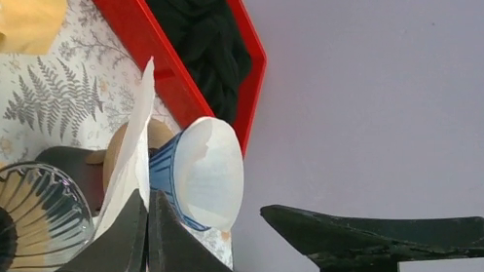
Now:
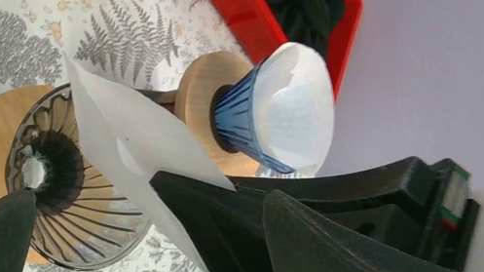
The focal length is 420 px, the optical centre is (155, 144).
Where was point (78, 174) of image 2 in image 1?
[11, 242]
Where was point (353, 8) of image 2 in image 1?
[259, 63]
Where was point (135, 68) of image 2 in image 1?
[62, 125]
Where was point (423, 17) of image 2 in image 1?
[315, 73]
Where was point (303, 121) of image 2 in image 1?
[218, 183]
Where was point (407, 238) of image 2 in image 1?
moved
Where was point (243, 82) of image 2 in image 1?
[165, 149]
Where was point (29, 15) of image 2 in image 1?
out of view
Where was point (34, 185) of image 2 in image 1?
out of view
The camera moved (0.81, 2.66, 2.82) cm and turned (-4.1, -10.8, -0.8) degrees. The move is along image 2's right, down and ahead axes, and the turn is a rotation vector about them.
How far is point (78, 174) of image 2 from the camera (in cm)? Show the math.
Match in image 1: (11, 242)
Lens distortion: small
With the camera's turn undone = (11, 242) rotated by (4.1, 10.8, 0.8) degrees = (95, 206)
Shift in y = 206 - 174 = 32 px
Pixels from centre = 206 - 144 = 62 px
Depth = (focal length · move down - pixels from centre · move ahead) / shift = (420 · 2.66 - 62 · 2.82) / 32 = (1117.2 - 174.84) / 32 = 942.36 / 32 = 29.4 cm
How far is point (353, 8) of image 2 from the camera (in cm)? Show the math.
Match in image 1: (259, 63)
Lens distortion: small
With the camera's turn undone = (259, 63) rotated by (4.1, 10.8, 0.8) degrees = (352, 27)
Shift in y = 27 - 8 = 19 px
Pixels from centre = 27 - 144 = -117 px
Depth = (focal length · move down - pixels from centre · move ahead) / shift = (420 · 2.66 - (-117) · 2.82) / 19 = (1117.2 - (-329.94)) / 19 = 1447.14 / 19 = 76.2 cm
